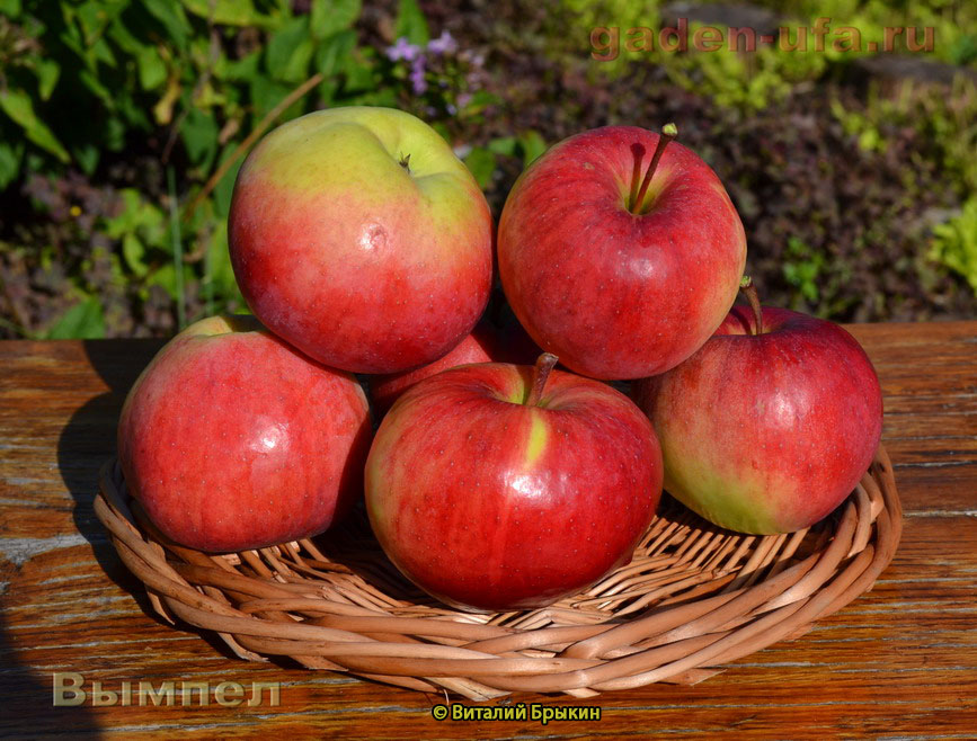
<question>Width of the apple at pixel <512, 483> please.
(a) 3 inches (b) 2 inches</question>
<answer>a</answer>
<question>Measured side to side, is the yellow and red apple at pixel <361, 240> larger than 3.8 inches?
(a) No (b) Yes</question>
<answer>a</answer>
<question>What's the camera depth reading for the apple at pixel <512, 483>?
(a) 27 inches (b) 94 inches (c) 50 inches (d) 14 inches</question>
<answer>d</answer>
